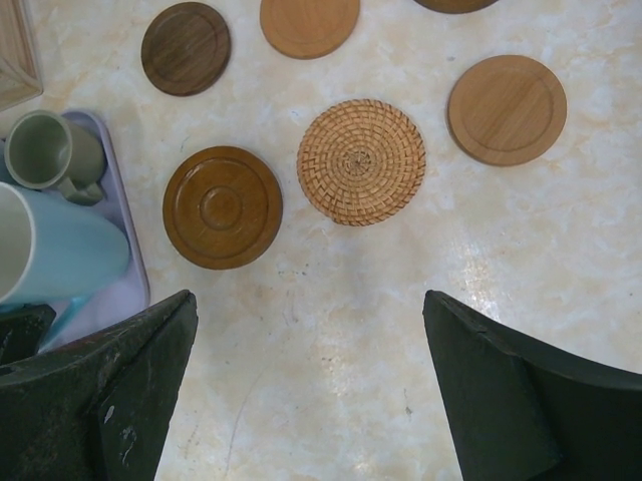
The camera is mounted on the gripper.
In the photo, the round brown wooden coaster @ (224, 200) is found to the left of the gripper.
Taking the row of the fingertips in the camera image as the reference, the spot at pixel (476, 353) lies below it.
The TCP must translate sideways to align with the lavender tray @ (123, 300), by 17.9 centimeters left.
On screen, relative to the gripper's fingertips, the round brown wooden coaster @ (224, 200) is higher.
